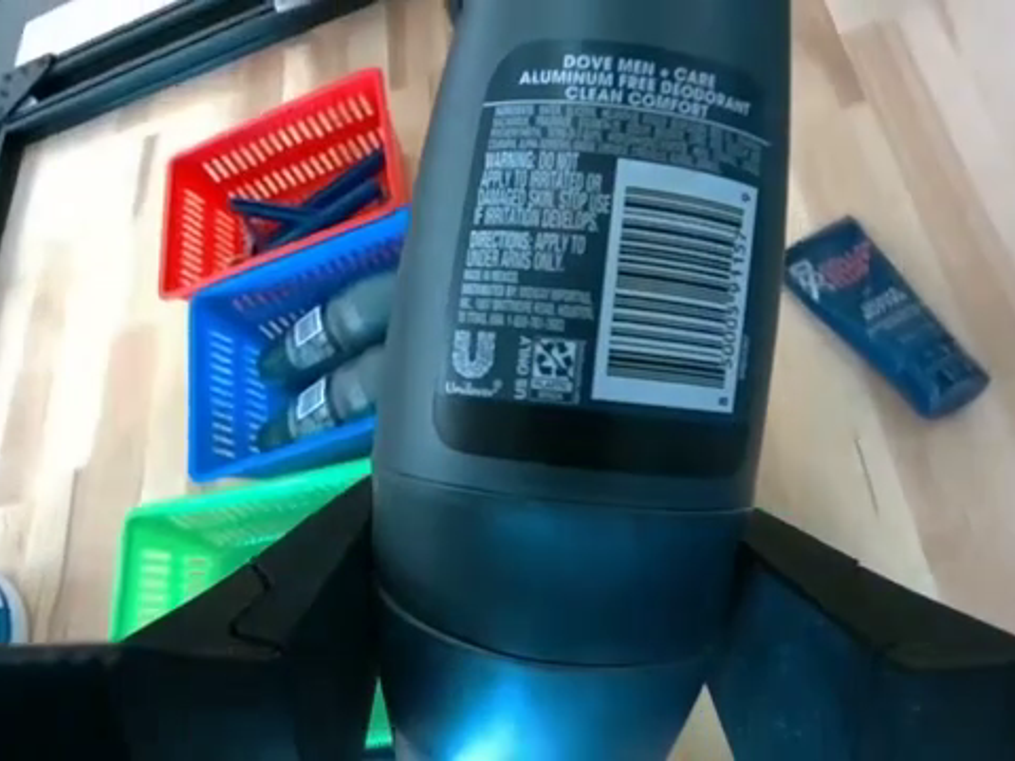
Putting the dark grey deodorant bottle at pixel 601,318 and the navy tube in a lunchbox without changing their sideways order in the image, on which side does the dark grey deodorant bottle at pixel 601,318 end up: right or left? Answer: left
Which way should a virtual pan shift the view, right or left, so that the navy tube drifts toward the centre? Answer: right
In a depth map coloured red for near and blue for far, would the dark grey deodorant bottle at pixel 601,318 be bluer than the navy tube? Answer: no
A robot must reject the incorrect claim about distance to the camera. Which does it reject: the navy tube is nearer or the dark grey deodorant bottle at pixel 601,318 is nearer? Answer: the navy tube is nearer
